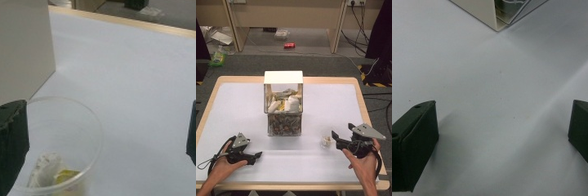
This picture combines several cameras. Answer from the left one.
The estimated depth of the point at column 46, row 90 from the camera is 0.308 m.
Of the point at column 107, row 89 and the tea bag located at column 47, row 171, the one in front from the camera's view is the tea bag located at column 47, row 171.
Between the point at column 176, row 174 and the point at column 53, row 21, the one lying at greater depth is the point at column 53, row 21.
